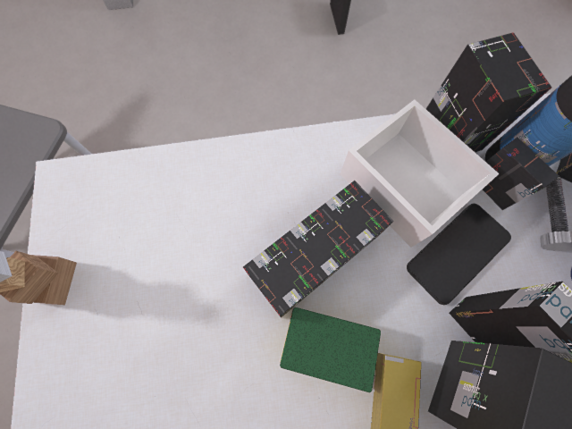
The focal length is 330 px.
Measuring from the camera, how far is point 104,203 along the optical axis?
1.684 ft

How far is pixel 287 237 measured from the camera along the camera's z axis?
1.382 feet

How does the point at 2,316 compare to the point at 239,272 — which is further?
the point at 2,316

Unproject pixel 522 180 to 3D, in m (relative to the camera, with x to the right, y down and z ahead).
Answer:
(0.320, -0.047, 0.449)

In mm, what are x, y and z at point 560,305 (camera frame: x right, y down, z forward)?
(247, 82, 298)

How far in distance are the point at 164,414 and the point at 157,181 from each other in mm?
327

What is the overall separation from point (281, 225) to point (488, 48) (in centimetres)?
35.6

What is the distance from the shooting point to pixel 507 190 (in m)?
0.481

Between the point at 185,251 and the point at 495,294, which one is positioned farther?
the point at 185,251

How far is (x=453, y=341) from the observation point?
0.443m

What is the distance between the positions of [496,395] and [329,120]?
1350 mm

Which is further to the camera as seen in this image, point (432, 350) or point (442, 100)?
point (442, 100)

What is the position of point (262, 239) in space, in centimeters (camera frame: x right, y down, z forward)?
(-3.5, 3.7, 49.6)

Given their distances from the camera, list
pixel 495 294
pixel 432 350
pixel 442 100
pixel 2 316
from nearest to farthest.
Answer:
1. pixel 495 294
2. pixel 432 350
3. pixel 442 100
4. pixel 2 316

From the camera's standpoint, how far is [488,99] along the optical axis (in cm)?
41.5

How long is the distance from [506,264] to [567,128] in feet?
0.650

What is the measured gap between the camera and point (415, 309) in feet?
1.521

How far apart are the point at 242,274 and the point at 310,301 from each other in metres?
0.104

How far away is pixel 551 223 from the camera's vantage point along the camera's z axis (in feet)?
1.590

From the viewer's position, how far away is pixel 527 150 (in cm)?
44.4

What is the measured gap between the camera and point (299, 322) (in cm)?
42.0

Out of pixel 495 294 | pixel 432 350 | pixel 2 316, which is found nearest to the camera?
pixel 495 294

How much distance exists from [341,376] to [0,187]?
103.5 centimetres
